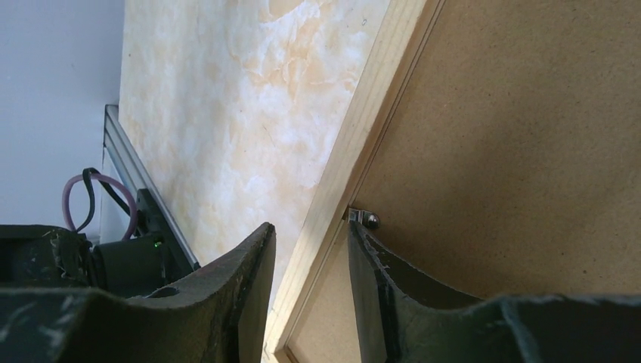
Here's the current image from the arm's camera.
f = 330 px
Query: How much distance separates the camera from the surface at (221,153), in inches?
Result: It's 10.4 inches away.
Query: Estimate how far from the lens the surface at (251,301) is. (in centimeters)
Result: Approximately 8.9 centimeters.
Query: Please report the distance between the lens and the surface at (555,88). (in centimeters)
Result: Its depth is about 9.6 centimeters.
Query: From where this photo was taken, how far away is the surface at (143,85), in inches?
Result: Around 15.2 inches.
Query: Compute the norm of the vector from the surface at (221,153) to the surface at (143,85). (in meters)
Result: Estimated: 0.202 meters.
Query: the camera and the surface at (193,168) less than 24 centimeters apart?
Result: No
